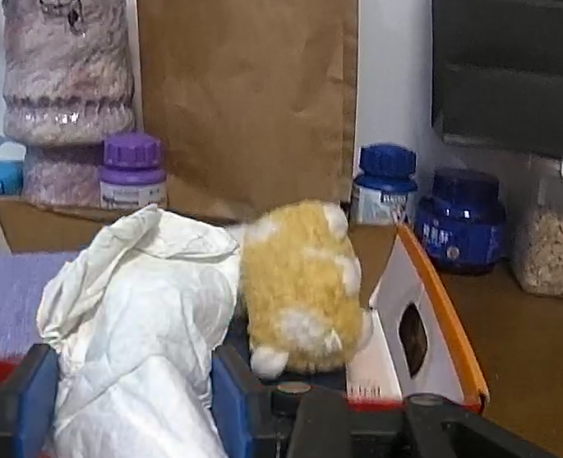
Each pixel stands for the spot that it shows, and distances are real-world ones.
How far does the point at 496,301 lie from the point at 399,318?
159 mm

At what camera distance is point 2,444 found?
0.275 feet

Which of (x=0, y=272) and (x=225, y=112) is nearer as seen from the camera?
(x=0, y=272)

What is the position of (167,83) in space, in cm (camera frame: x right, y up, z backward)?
(-10.8, 14.2, -57.7)

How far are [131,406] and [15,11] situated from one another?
0.51 m

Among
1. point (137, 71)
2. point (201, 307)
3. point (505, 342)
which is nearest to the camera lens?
point (201, 307)

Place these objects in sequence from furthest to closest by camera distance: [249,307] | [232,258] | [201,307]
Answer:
[249,307]
[232,258]
[201,307]

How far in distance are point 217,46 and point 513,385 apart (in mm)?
382

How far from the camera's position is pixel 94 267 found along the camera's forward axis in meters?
0.15

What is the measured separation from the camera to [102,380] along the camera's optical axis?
0.390 ft

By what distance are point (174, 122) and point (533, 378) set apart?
1.305 ft

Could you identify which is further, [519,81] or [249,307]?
[519,81]

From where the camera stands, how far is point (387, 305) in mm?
432

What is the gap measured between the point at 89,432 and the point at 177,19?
0.51 meters

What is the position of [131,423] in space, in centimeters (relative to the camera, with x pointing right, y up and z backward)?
(-2.7, -3.8, -11.1)

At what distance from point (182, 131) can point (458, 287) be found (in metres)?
0.30

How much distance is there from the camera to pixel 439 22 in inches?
19.55

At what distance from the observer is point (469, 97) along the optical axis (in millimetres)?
476

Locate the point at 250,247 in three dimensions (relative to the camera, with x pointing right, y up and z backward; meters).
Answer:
(-0.016, -0.009, -0.315)

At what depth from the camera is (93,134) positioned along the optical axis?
1.802ft

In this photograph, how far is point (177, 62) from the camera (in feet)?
1.86

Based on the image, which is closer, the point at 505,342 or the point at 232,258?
the point at 232,258

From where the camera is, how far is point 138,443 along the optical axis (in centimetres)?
10.8
